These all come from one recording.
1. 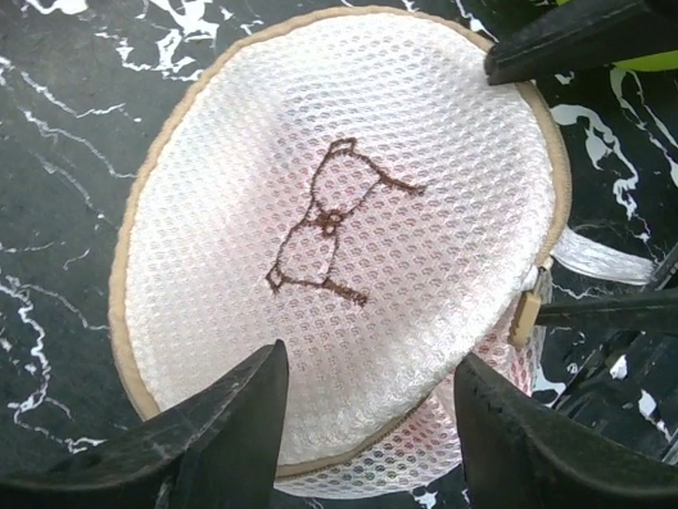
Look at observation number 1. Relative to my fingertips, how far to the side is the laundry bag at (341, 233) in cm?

Left by 0.9 centimeters.

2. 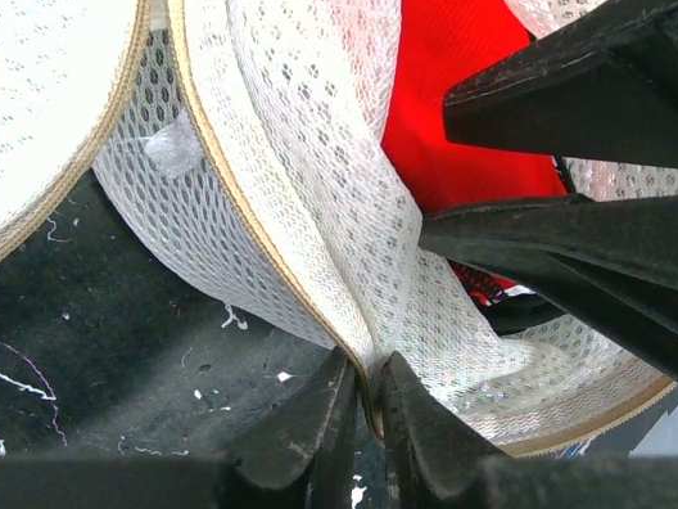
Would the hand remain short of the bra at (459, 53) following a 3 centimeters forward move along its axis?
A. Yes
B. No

A. Yes

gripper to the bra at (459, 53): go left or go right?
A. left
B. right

B. right

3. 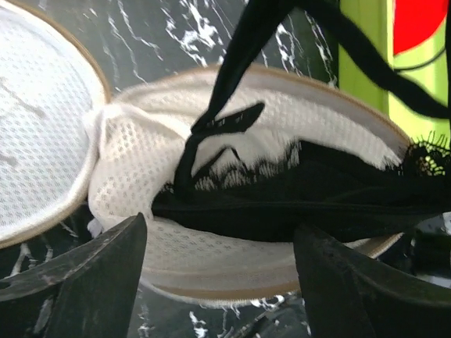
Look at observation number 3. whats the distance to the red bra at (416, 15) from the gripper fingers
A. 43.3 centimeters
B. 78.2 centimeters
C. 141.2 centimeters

A. 43.3 centimeters

